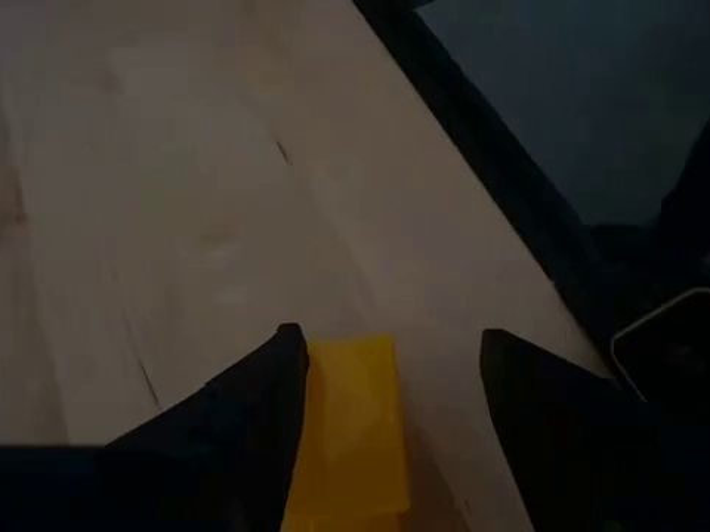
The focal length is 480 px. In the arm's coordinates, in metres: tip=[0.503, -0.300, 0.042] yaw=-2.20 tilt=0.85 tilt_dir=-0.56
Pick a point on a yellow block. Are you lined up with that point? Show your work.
Yellow block: at (352, 429)
Going straight down, the gripper lands at: (401, 387)
Error right in the picture: about -0.012 m
Error up in the picture: about -0.015 m
Picture right, in the arm's axes = (cos(yaw), sin(yaw)) = (cos(-2.20), sin(-2.20)) = (-0.589, -0.808)
Picture up, in the arm's axes = (-sin(yaw), cos(yaw)) = (0.808, -0.589)
Move = error right * picture right + error up * picture up = -0.012 * (-0.589, -0.808) + (-0.015) * (0.808, -0.589) = (-0.005, 0.019) m
Goal = tip + move = (0.503, -0.300) + (-0.005, 0.019) = (0.498, -0.281) m
Length of the move = sqrt((-0.005)^2 + 0.019^2) = 0.01965 m
Lined up (within 0.02 m)? 0.01965 < 0.02, so yes
